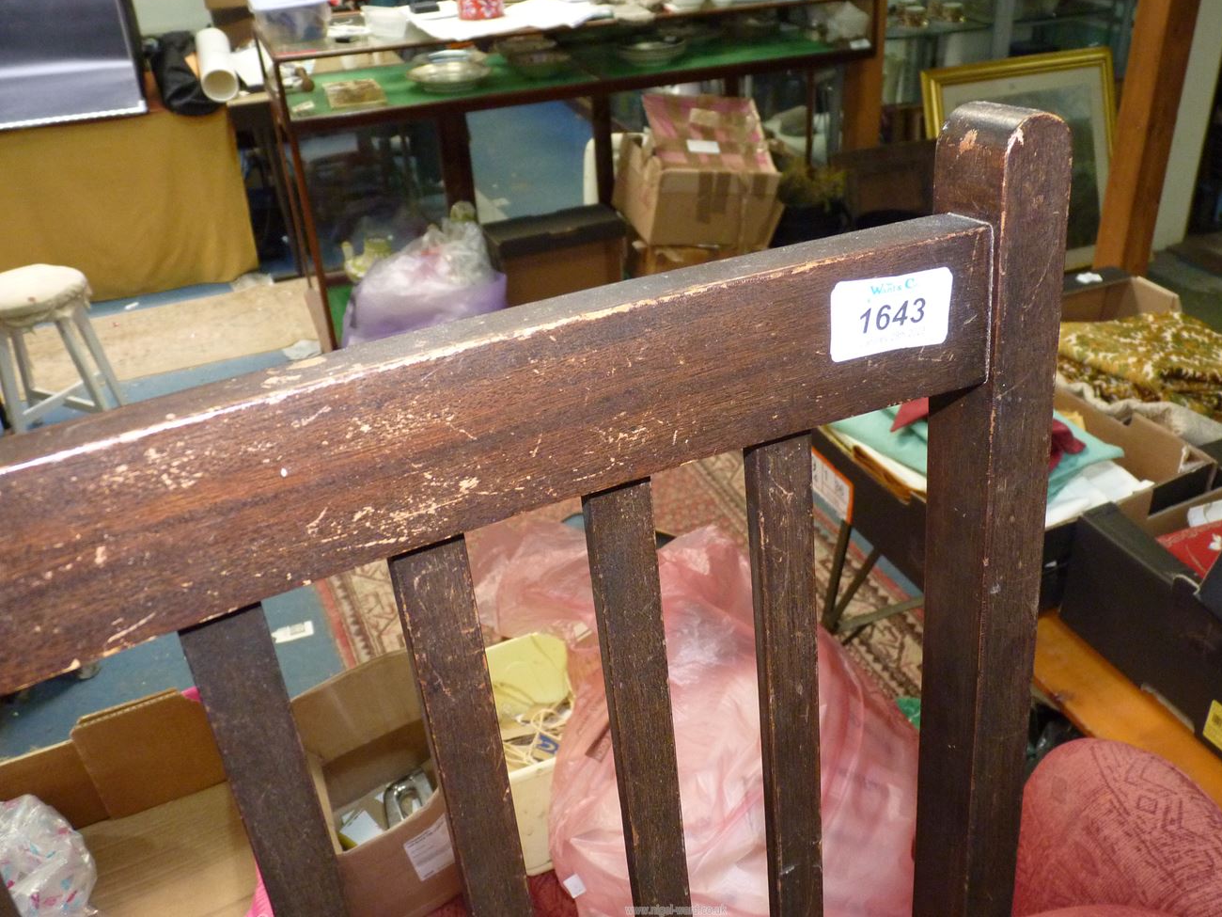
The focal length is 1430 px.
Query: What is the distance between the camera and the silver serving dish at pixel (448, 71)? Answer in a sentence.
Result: It's about 10.8 feet away.
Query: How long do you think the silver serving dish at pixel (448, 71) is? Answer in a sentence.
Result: It measures roughly 0.6 feet.
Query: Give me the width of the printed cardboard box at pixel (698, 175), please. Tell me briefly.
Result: Something like 1.4 feet.
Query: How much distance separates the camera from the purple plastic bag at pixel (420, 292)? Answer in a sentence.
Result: The purple plastic bag at pixel (420, 292) sits about 10.8 feet away.
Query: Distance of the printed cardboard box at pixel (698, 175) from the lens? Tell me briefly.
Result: Roughly 11.1 feet.
